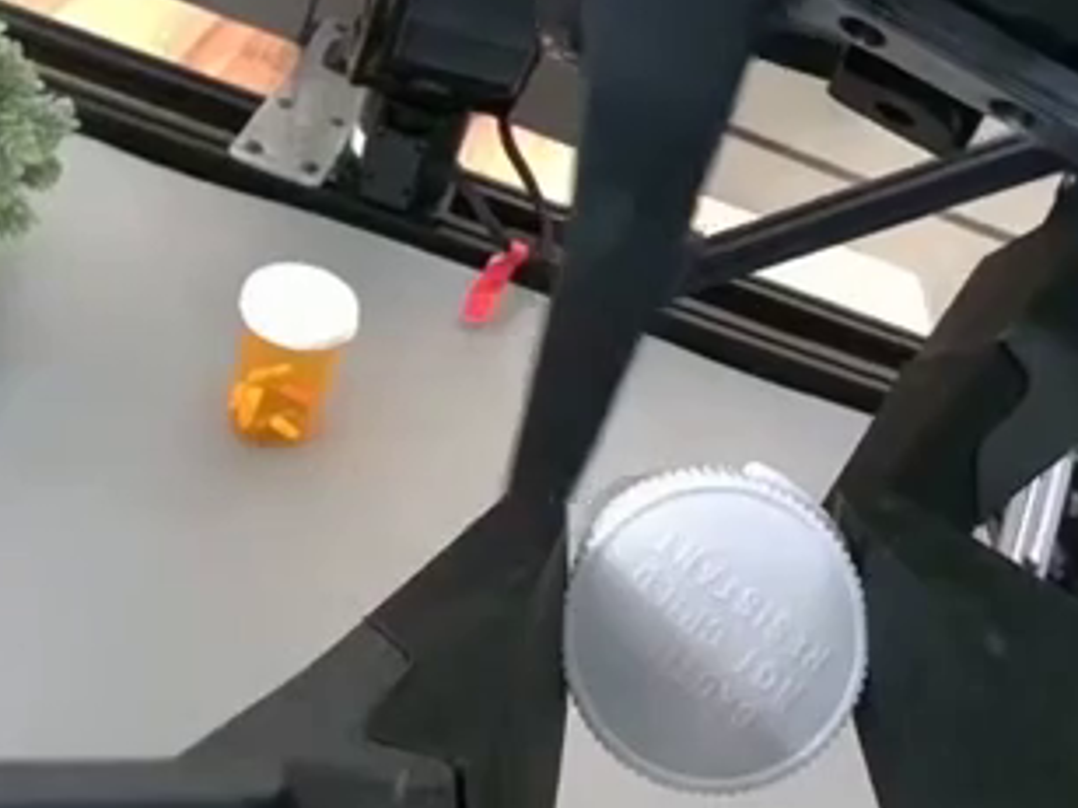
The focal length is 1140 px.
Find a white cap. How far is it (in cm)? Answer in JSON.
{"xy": [715, 631], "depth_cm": 9.3}
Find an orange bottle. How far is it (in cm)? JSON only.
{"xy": [292, 358], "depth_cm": 44.3}
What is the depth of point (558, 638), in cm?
9.2
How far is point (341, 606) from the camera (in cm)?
42.2
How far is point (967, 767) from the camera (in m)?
0.08
